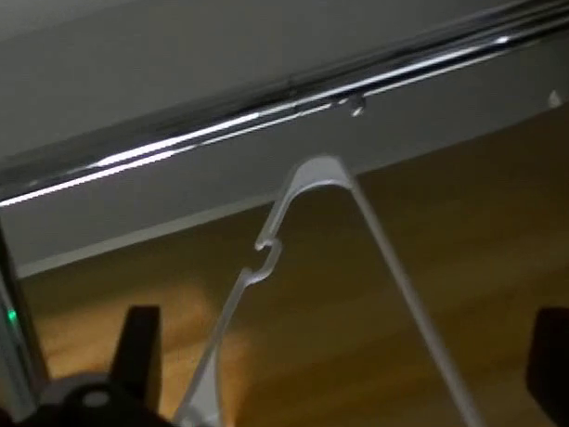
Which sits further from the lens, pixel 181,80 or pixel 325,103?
pixel 181,80
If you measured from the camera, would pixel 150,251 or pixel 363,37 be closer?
pixel 150,251
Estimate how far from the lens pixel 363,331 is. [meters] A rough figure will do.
1.4 meters
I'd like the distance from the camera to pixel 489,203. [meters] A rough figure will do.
1.5 meters
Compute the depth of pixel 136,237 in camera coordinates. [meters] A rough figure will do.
1.5 meters
